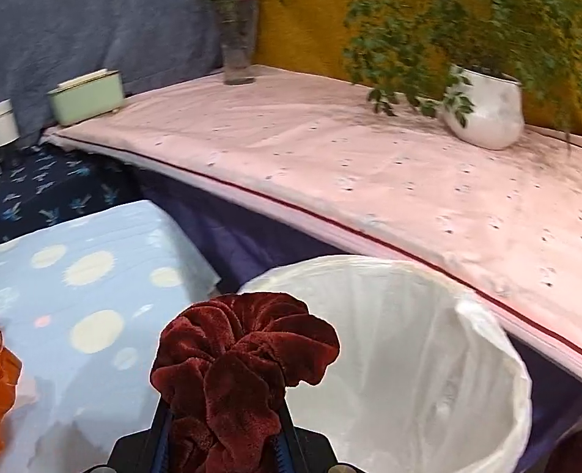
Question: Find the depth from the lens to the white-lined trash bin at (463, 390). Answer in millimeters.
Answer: approximately 305 mm

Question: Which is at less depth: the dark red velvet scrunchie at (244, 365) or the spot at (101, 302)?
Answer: the dark red velvet scrunchie at (244, 365)

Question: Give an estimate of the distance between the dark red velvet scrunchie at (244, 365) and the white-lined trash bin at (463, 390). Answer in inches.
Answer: approximately 11.5 in

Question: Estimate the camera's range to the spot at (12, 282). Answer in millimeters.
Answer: approximately 371 mm

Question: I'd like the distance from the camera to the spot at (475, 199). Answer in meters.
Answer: approximately 0.449 m

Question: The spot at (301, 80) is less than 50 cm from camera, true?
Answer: no

